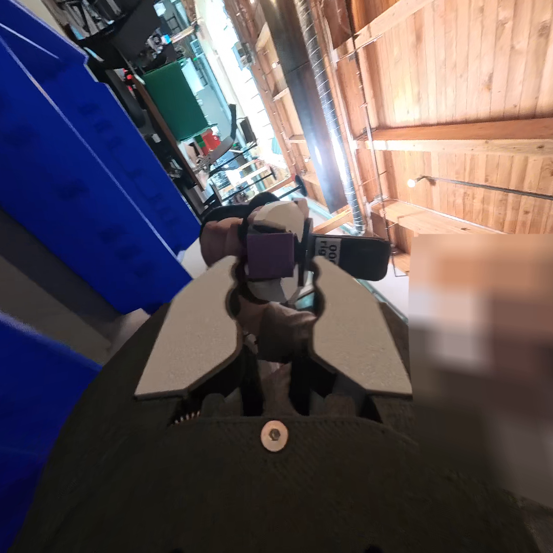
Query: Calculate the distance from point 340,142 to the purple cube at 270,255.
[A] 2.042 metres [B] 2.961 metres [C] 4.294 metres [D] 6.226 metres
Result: [C]
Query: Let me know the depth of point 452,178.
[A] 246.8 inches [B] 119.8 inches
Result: [B]
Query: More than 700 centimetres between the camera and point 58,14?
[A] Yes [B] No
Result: [B]
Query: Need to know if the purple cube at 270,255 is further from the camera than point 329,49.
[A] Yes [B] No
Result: [B]
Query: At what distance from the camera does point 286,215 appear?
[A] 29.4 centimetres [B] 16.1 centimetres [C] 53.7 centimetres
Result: [B]
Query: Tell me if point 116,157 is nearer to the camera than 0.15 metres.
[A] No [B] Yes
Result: [A]
